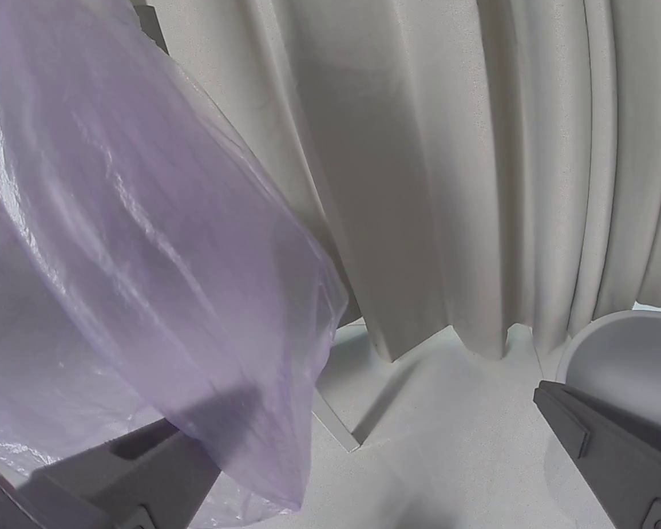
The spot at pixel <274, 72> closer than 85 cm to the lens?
Yes
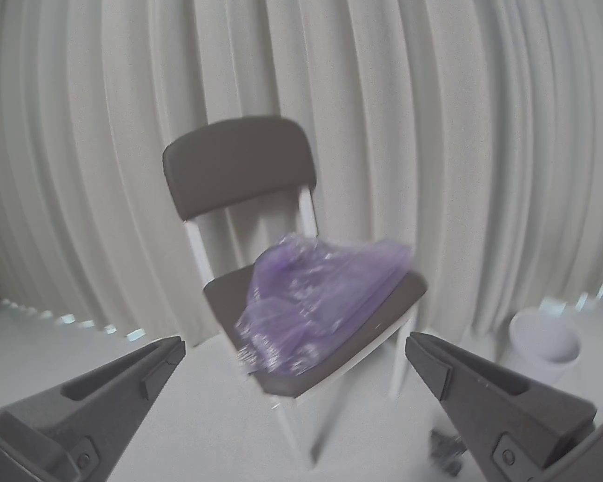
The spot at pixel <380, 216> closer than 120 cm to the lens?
Yes
